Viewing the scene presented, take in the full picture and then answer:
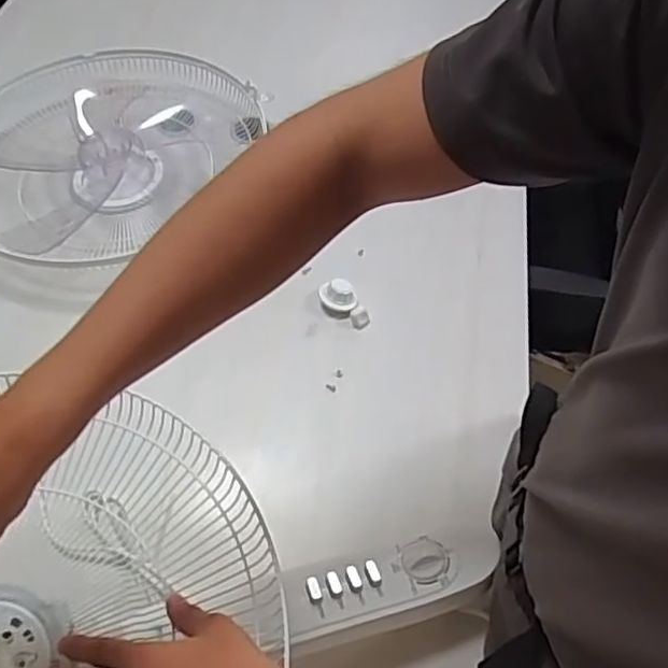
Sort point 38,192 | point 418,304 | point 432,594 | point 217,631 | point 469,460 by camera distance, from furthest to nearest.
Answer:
point 38,192 > point 418,304 > point 469,460 > point 432,594 > point 217,631

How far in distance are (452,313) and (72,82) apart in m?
0.784

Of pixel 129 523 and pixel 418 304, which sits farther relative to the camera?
pixel 418 304

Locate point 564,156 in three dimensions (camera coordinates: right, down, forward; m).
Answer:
(0.122, -0.094, 0.347)

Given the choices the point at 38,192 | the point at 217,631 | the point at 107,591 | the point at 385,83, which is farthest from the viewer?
the point at 38,192

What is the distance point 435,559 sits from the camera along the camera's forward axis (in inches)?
24.56

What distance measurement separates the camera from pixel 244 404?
2.632 feet

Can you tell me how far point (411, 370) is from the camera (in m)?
0.812

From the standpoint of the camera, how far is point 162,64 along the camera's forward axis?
1.103 meters

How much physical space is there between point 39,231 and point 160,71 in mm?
390

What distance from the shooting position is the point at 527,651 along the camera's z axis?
1.637ft

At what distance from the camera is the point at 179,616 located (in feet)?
1.745

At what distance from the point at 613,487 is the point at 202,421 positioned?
0.526 meters

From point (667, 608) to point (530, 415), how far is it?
11.83 inches

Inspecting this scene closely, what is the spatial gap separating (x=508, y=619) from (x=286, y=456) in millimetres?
323

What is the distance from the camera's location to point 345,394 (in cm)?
80.9

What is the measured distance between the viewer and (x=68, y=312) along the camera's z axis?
88.1 cm

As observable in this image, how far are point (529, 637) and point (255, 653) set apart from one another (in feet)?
0.636

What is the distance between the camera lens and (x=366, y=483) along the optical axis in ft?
2.553

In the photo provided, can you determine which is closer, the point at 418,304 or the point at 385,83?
the point at 385,83

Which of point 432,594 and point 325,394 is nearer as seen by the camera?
point 432,594

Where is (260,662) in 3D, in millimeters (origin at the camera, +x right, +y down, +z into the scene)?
(-47, 213, 459)

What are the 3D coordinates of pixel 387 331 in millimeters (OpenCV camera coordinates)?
(68, -3, 848)
